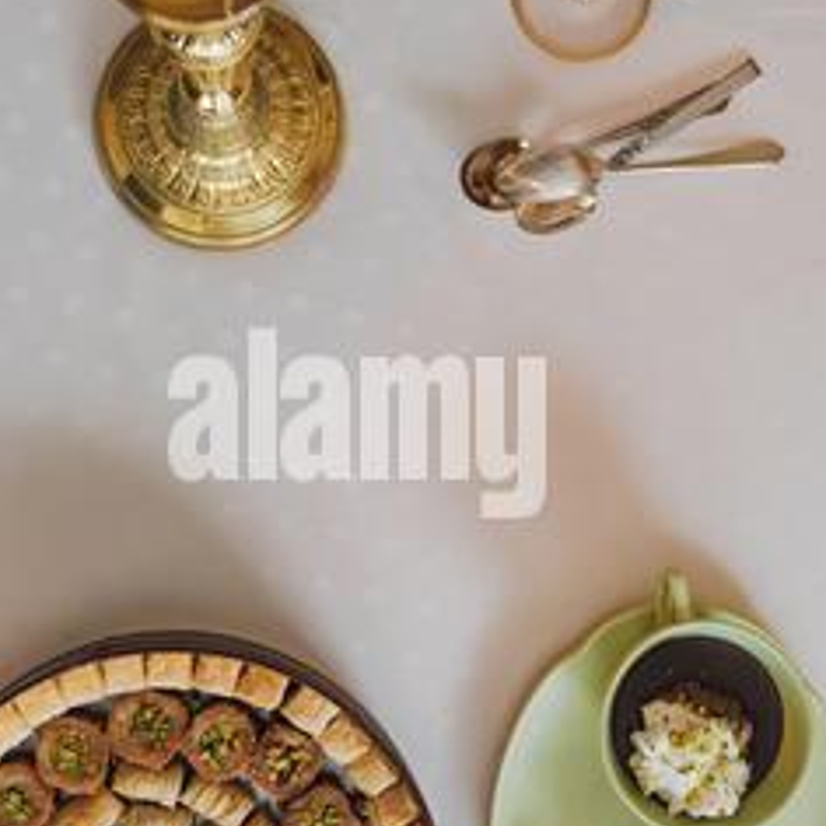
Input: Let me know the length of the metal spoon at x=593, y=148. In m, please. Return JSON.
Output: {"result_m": 0.135}
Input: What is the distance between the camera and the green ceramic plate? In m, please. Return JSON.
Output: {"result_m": 1.083}
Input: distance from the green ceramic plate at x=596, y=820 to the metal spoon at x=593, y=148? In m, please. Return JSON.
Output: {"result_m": 0.290}
